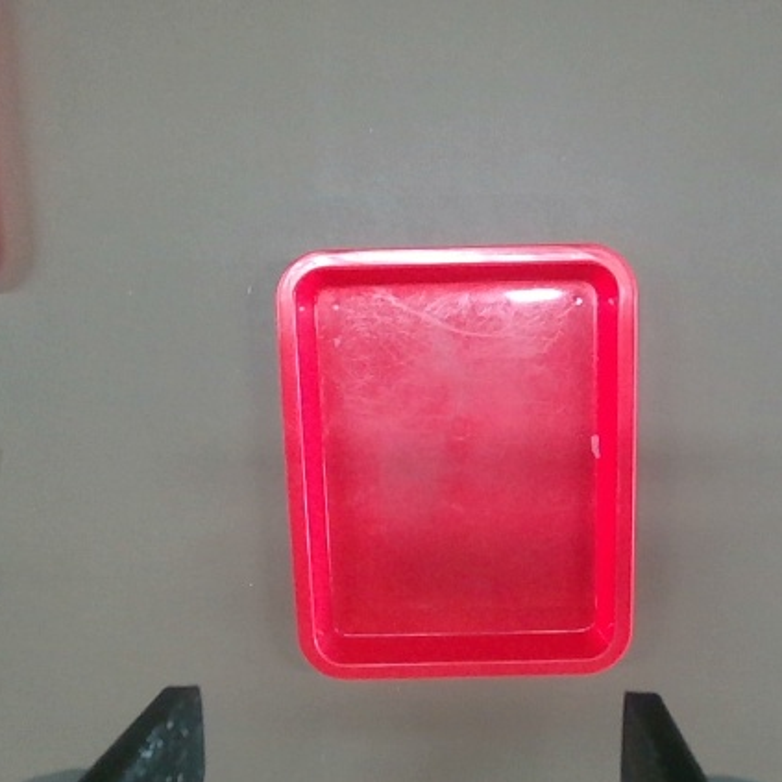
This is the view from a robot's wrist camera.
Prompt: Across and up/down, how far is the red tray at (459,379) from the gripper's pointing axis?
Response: 0.9 cm right, 6.5 cm up.

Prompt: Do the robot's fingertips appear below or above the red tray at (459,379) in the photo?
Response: Below.

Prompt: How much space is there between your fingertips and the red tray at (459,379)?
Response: 41.5 cm.

